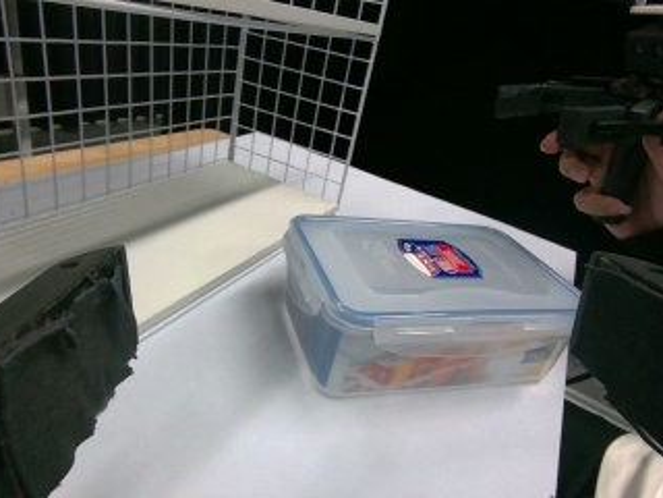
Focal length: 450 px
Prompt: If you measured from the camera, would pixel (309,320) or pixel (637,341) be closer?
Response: Pixel (637,341).

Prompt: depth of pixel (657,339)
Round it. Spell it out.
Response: Eight centimetres.

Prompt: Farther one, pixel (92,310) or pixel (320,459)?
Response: Pixel (320,459).

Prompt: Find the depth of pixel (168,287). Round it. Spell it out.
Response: Thirty-one centimetres.

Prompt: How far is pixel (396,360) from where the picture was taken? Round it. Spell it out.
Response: Twenty-six centimetres.

